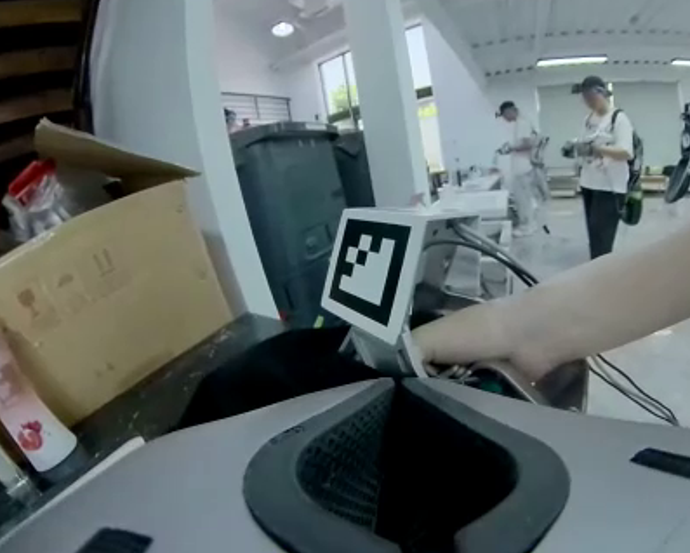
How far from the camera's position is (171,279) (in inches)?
16.37

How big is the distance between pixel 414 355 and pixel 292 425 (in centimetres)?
6.8

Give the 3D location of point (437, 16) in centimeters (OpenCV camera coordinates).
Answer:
(83.6, -266.4, 184.0)

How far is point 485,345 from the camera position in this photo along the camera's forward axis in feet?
0.456

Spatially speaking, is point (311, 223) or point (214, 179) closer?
point (214, 179)

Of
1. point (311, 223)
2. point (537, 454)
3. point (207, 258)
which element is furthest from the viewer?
point (311, 223)

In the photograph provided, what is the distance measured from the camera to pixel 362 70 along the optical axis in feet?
3.470

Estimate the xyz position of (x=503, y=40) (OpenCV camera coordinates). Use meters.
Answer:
(2.193, -3.460, 2.519)

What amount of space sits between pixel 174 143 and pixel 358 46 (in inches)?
38.12

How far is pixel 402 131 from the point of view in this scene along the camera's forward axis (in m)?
1.090

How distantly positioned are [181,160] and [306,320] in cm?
73.4

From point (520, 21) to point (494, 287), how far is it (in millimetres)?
3894

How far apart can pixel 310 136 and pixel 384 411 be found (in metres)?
1.143

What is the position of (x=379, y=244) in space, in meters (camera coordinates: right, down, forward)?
(0.018, -0.017, 0.135)

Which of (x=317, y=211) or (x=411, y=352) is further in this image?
(x=317, y=211)

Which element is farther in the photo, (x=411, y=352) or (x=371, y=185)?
(x=371, y=185)

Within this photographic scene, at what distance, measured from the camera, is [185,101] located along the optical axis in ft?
1.945

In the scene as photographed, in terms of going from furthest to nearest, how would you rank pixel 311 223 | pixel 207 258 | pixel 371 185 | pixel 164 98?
pixel 371 185, pixel 311 223, pixel 164 98, pixel 207 258

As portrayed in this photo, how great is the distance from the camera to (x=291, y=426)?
78mm

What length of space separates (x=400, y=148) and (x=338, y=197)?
0.380 metres

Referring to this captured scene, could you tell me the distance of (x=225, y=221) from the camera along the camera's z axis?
711mm

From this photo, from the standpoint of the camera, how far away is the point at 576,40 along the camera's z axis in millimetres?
2032

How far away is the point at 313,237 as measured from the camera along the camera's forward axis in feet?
3.607
